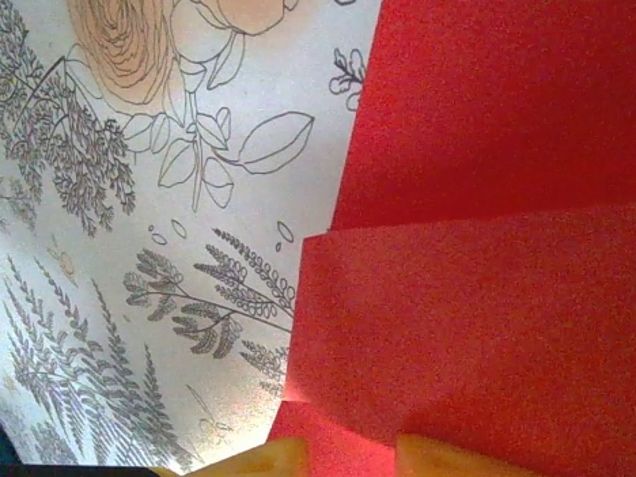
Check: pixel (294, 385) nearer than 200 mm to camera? yes
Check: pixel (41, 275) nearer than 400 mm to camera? yes
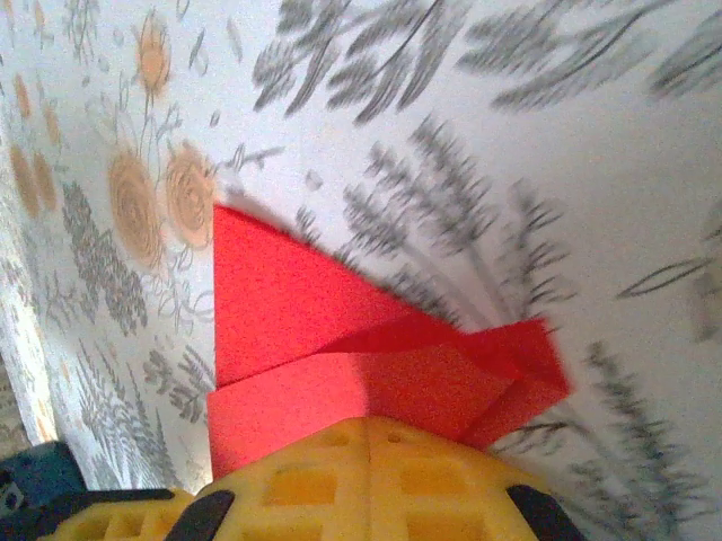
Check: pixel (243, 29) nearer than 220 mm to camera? yes
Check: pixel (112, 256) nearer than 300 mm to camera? yes
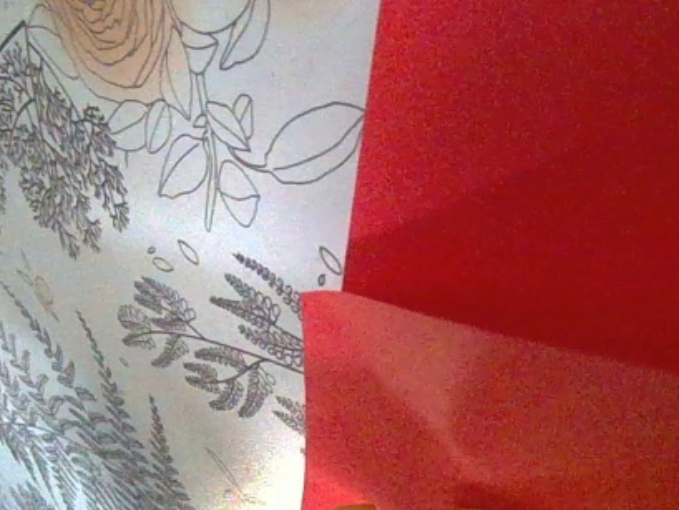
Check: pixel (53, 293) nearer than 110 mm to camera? no
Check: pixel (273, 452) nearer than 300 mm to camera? yes
